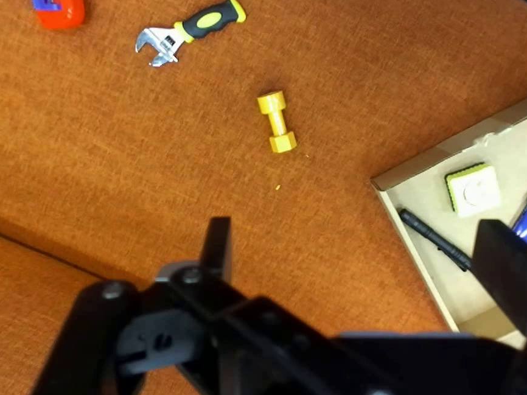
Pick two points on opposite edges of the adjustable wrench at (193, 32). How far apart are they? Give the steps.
Real span: about 11.3 cm
Opposite edges: (153, 48), (245, 13)
Apparent span = sqrt((245 - 153)^2 + (48 - 13)^2) = 98 px
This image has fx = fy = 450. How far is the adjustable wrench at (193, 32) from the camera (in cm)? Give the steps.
Distance = focal length * real span / apparent span = 450 * 11.3 / 98 = 51.9 cm
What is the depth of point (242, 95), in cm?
52.8
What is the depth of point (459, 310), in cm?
58.0
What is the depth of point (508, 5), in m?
0.506
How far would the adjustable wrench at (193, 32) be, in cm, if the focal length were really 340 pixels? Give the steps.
Distance = focal length * real span / apparent span = 340 * 11.3 / 98 = 39.2 cm
